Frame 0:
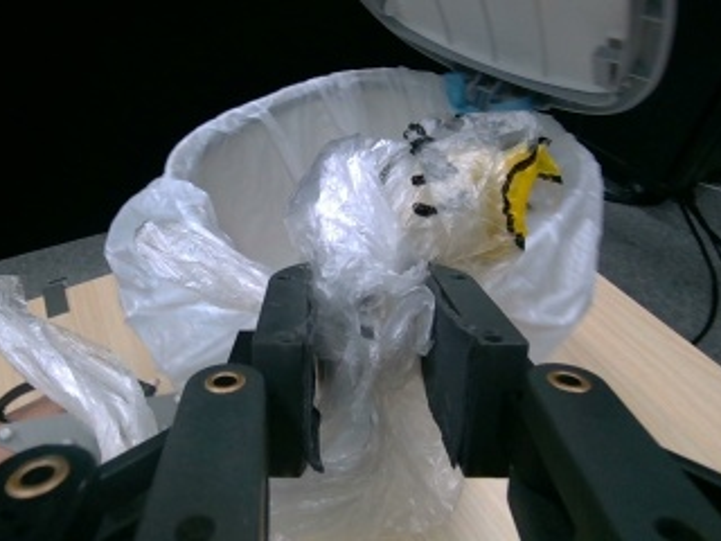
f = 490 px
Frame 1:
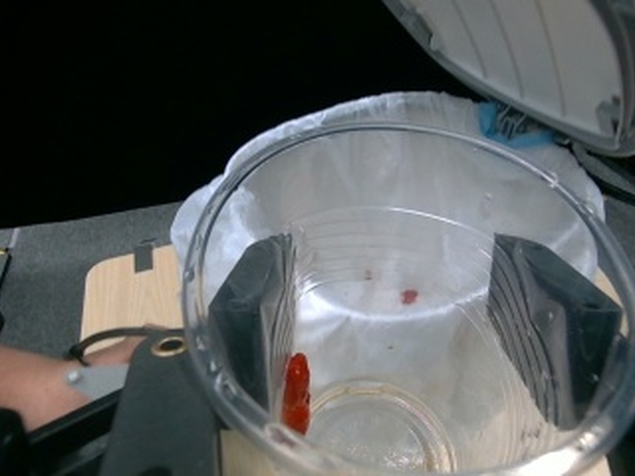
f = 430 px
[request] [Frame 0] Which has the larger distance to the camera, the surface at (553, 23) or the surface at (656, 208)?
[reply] surface at (656, 208)
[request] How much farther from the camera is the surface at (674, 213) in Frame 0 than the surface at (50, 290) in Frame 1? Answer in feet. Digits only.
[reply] 1.0
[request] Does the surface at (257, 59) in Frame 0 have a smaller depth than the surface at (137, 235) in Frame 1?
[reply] yes
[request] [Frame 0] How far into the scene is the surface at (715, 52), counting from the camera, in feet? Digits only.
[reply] 4.4
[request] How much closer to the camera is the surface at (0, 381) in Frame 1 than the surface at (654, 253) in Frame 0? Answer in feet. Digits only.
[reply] 4.0
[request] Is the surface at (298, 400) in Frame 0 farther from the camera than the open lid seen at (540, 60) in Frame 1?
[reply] no
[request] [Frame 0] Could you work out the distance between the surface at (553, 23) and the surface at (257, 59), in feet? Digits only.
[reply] 3.7
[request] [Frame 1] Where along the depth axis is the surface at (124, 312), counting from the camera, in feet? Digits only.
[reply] 1.6
